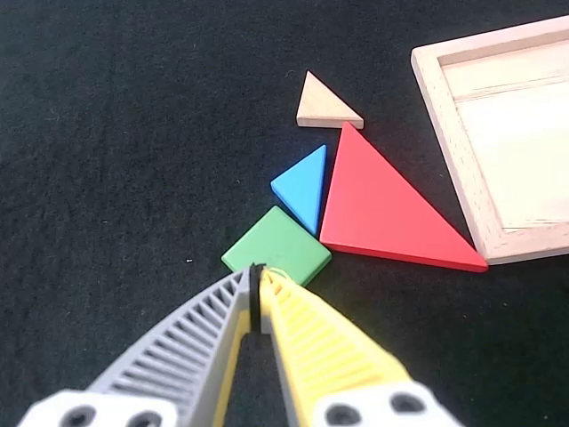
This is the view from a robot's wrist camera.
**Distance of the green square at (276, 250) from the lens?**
0.17 metres

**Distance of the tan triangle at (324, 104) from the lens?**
0.20 metres

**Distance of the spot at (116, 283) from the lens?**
0.19 metres

